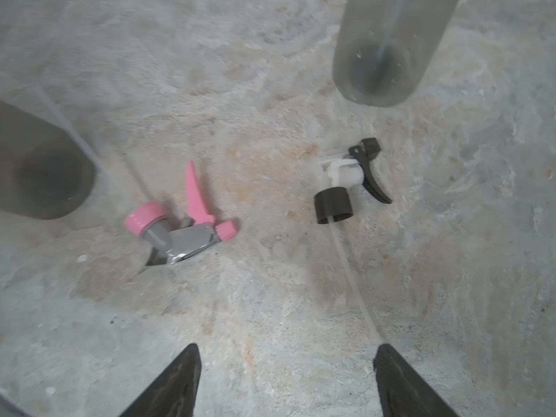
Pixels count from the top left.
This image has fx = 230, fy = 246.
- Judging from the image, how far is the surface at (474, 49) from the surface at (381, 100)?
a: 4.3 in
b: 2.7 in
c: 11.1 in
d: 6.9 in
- a: 4.3 in
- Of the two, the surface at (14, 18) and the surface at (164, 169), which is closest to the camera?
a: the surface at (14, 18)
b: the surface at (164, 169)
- b: the surface at (164, 169)
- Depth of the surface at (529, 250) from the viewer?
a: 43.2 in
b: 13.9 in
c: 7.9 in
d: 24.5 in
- c: 7.9 in
